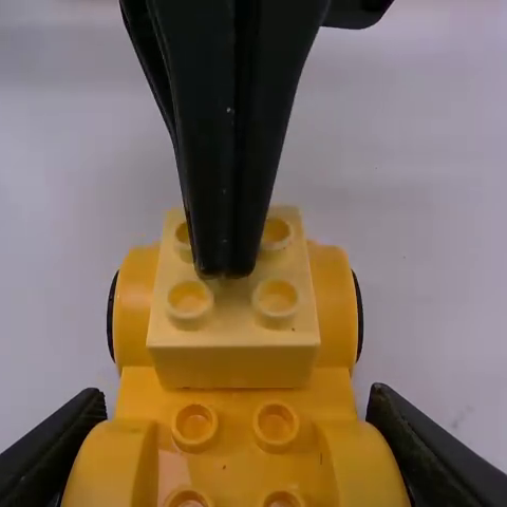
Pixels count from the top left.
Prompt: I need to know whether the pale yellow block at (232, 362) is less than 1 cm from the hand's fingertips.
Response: No.

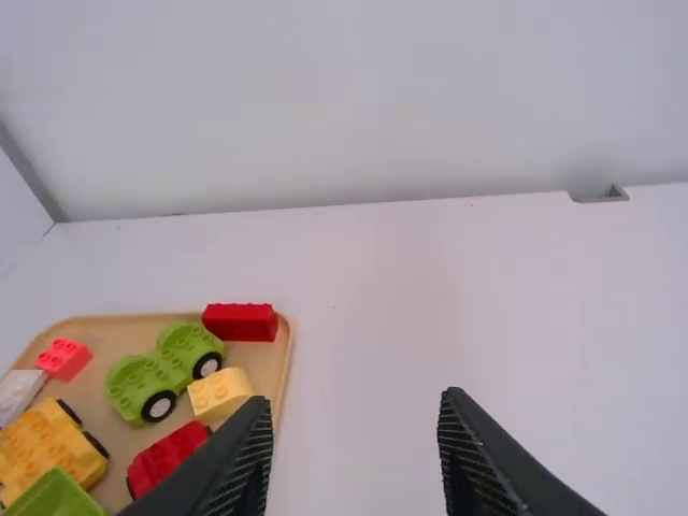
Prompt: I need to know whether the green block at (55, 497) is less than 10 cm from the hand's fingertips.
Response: No.

